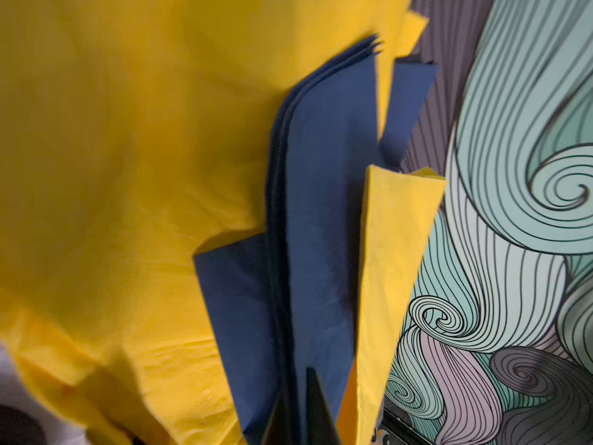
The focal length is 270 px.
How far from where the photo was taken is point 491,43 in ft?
0.94

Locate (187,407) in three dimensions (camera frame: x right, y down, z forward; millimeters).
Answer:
(-55, 87, 134)

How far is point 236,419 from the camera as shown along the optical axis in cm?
14.5

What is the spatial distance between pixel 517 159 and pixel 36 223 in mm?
428

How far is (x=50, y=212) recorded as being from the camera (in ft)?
0.27

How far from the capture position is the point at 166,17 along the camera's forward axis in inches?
3.21

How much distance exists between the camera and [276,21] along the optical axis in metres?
0.10

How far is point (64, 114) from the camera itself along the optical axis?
77 millimetres

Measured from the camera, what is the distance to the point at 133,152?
0.09 metres

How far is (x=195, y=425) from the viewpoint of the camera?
0.14 m

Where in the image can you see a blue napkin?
(318, 227)

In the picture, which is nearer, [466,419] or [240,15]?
[240,15]

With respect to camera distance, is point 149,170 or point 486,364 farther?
point 486,364

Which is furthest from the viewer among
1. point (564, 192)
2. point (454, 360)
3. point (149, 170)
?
point (454, 360)

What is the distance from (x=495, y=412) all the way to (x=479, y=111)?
1.861 ft

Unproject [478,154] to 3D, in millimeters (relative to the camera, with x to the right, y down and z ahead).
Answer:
(235, -81, 347)

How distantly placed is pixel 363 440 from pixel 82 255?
19.2 cm

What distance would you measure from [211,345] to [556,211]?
0.41 m
